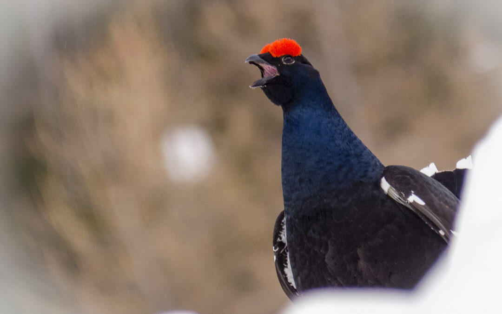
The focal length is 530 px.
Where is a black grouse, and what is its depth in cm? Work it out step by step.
Location: (346, 193)
Opposite edges: (259, 55), (406, 288)
Span in the image = √((406 − 259)² + (288 − 55)²) = 275 px
Actual span ≈ 28.0 cm
Depth = focal length × actual span / span in the image = 530 × 28.0 / 275 = 54.0 cm
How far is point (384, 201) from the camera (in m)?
0.531
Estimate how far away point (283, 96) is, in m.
0.588
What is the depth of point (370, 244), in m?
0.528
